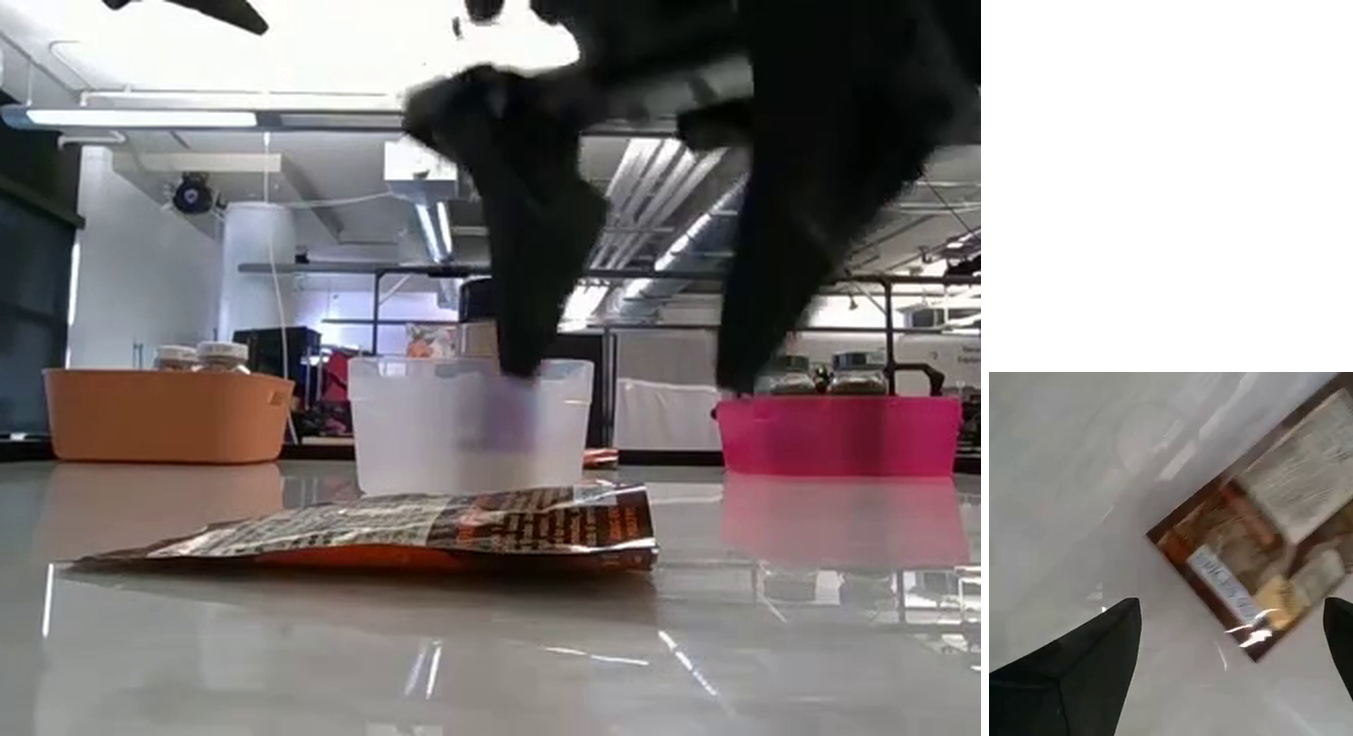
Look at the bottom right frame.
the flat orange-brown packet near (x=1301, y=524) offset from the gripper tips along pointing direction: 47 millimetres
the flat orange-brown packet near (x=1301, y=524) side relative to gripper (left/right): right
the flat orange-brown packet near (x=1301, y=524) up/down from approach axis (gripper frame): 16 millimetres up
